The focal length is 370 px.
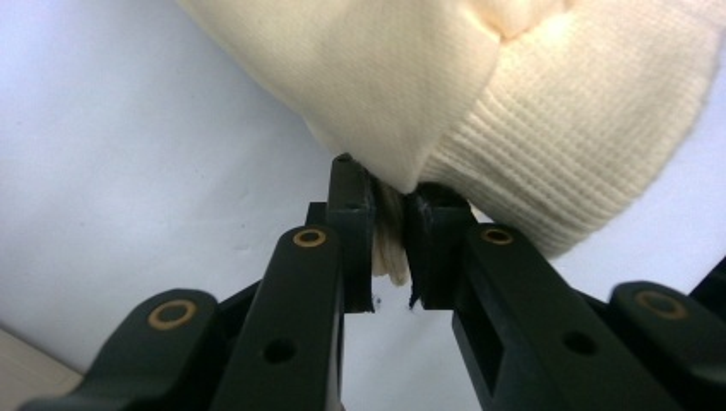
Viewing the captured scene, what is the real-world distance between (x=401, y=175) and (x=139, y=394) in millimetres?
65

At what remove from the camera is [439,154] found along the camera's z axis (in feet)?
0.269

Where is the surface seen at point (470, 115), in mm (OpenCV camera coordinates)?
(21, -18, 75)

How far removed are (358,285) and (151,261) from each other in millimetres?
102

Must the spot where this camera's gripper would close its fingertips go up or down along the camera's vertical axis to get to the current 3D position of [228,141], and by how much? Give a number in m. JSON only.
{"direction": "up", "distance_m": 0.020}

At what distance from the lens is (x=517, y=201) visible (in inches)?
3.20

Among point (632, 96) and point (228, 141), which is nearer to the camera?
point (632, 96)

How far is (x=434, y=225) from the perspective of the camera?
8.1 cm

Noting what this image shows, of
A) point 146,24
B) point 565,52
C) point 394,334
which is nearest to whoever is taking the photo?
point 565,52

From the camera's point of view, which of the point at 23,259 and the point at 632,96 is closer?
the point at 632,96

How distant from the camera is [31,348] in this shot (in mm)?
139

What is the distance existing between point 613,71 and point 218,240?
13.5cm

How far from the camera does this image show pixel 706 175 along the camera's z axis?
16.4 centimetres

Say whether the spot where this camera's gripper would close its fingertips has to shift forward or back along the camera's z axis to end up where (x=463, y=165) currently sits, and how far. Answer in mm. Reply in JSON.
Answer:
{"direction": "back", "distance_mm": 26}

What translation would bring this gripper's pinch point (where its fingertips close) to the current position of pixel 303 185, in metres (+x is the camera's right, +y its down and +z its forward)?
(-0.028, -0.003, 0.038)

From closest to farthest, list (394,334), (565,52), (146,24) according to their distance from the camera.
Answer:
1. (565,52)
2. (146,24)
3. (394,334)

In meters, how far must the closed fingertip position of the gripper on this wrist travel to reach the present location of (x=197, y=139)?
0.076

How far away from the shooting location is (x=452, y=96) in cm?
7.4

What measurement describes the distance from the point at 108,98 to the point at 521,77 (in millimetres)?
137

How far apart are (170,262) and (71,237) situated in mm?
37

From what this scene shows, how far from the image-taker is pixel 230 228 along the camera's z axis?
0.476 feet

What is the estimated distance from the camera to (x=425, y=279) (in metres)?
0.085

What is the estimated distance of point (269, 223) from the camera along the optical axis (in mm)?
147

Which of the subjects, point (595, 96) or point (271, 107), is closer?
point (595, 96)

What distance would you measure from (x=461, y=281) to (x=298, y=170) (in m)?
0.083

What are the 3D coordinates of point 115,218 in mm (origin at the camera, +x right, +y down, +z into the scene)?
(-94, 5, 140)

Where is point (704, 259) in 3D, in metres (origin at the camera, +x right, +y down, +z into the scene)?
(0.159, 0.025, 0.172)
